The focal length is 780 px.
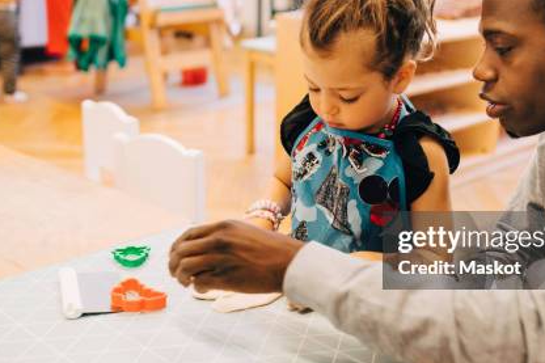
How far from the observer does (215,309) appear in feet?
3.55

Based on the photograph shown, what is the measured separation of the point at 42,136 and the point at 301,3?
326 cm

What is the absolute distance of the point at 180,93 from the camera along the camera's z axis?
5434 mm

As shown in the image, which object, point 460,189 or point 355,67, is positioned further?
point 460,189

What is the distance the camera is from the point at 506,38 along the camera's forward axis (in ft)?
3.28

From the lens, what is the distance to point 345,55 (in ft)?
3.84

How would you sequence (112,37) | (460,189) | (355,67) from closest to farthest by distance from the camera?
1. (355,67)
2. (460,189)
3. (112,37)

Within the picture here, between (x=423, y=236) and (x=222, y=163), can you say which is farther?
(x=222, y=163)

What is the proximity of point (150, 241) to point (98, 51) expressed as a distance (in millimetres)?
3796

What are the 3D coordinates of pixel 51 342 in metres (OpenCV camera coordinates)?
(-0.28, 0.20, 1.00)

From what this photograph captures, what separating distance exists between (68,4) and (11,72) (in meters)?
0.69

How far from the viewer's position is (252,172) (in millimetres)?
3840

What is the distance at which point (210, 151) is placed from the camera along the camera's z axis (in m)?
4.16

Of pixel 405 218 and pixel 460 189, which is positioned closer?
pixel 405 218

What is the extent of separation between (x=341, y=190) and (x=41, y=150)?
3149 mm

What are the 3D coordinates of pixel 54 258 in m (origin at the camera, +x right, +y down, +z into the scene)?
(-0.36, 0.13, 1.30)

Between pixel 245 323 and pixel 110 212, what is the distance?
53 centimetres

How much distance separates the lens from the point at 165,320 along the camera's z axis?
1056mm

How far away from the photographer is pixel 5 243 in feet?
4.48

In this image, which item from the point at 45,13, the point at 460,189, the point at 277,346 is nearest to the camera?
the point at 277,346

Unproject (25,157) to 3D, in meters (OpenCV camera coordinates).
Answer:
(-0.57, -0.05, 1.82)

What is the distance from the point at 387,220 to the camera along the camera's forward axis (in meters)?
1.24

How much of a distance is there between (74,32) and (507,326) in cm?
437
